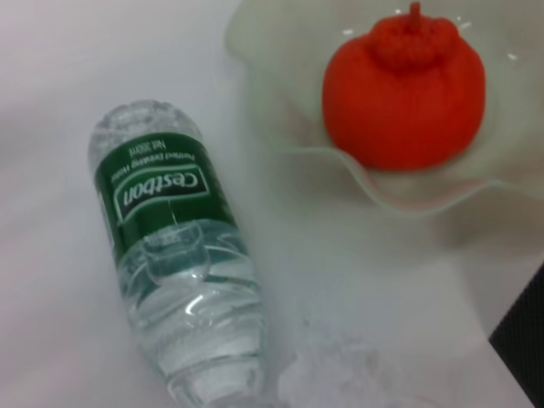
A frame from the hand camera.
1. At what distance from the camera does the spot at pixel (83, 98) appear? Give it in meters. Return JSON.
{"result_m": 0.367}
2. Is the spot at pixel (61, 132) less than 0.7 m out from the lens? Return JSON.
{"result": true}
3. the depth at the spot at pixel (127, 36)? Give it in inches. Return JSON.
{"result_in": 15.6}
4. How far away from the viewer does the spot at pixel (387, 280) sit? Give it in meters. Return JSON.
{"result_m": 0.280}
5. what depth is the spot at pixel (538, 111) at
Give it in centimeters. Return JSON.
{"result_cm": 32.4}
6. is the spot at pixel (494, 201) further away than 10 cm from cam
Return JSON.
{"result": true}
